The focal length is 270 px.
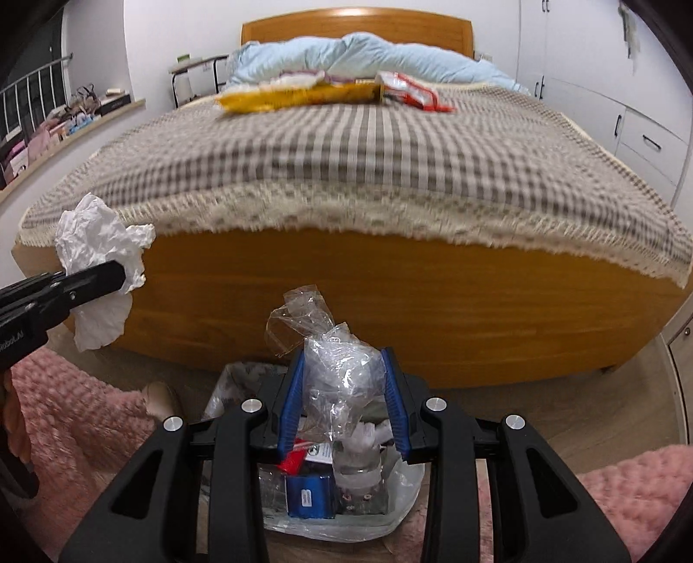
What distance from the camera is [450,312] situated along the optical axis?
0.854 feet

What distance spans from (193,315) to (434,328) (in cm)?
30.0

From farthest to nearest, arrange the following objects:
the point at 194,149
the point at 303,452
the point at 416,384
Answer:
the point at 303,452 > the point at 194,149 > the point at 416,384

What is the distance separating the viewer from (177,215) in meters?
0.195

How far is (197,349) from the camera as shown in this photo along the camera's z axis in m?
0.391

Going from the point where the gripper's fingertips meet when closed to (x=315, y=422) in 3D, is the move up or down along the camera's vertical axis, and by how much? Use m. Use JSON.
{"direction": "down", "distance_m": 0.020}

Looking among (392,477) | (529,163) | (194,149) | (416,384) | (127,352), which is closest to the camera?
(416,384)

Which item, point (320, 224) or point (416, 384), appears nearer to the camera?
point (416, 384)

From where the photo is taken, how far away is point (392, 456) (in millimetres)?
276

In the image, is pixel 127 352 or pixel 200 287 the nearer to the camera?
pixel 200 287

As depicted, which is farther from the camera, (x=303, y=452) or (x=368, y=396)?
(x=303, y=452)

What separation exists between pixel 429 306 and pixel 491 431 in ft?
0.638

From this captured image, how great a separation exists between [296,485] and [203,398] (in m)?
0.336

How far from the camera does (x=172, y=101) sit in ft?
4.495

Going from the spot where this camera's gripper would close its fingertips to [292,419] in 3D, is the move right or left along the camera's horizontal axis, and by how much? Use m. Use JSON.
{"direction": "left", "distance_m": 0.019}

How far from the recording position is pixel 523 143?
0.699 feet

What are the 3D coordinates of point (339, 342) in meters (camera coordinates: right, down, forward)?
(-0.002, 0.024, 0.116)

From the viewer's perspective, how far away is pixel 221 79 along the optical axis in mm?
1313

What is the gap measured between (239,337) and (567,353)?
20.64 inches

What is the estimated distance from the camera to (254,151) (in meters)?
0.179

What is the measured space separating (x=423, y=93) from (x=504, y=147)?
0.213 meters

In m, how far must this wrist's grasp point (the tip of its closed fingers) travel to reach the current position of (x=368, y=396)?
0.031

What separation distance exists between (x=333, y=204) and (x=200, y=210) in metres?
0.112

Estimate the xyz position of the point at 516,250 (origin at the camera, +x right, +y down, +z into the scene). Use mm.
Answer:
(146, -32, 192)

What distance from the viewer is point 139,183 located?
0.197 m

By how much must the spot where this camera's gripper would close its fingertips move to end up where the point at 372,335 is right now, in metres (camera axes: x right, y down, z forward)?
(0.031, 0.019, 0.174)

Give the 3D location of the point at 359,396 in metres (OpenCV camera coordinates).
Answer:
(0.006, 0.043, 0.098)
